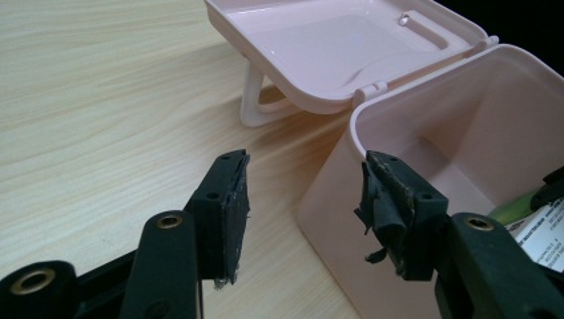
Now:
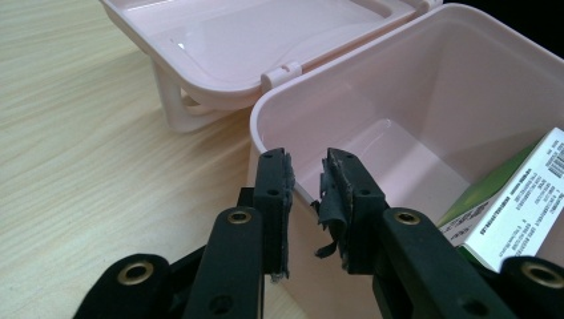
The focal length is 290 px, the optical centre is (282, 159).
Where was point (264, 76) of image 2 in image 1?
[358, 90]
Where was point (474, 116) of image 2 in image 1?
[509, 145]
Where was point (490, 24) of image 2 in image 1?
[537, 66]
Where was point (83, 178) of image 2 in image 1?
[160, 155]
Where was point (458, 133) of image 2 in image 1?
[491, 159]
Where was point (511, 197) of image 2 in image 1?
[546, 218]
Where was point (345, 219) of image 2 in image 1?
on the gripper
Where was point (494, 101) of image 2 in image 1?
[531, 134]
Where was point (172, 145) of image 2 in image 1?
[235, 136]
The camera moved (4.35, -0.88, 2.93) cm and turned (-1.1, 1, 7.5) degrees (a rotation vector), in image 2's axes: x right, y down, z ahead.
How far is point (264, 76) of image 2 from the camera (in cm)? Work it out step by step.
In image 1: (358, 90)
Lens distortion: small
Corrected for the turn = (358, 90) rotated by (1.1, -1, -7.5) degrees = (343, 75)
Disparity in x = 343 - 264 = 79 px
Pixels from centre = 343 - 282 = 61 px
Depth = (focal length * move right - pixels from centre * move ahead) / disparity = (290 * 4.35 - 61 * 2.93) / 79 = (1261.5 - 178.73) / 79 = 1082.77 / 79 = 13.7 cm
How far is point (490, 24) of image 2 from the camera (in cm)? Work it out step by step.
In image 1: (537, 66)
Lens distortion: small
Corrected for the turn = (537, 66) rotated by (1.1, -1, -7.5) degrees = (516, 29)
Disparity in x = 516 - 490 = 26 px
Pixels from centre = 516 - 282 = 234 px
Depth = (focal length * move right - pixels from centre * move ahead) / disparity = (290 * 4.35 - 234 * 2.93) / 26 = (1261.5 - 685.62) / 26 = 575.88 / 26 = 22.1 cm
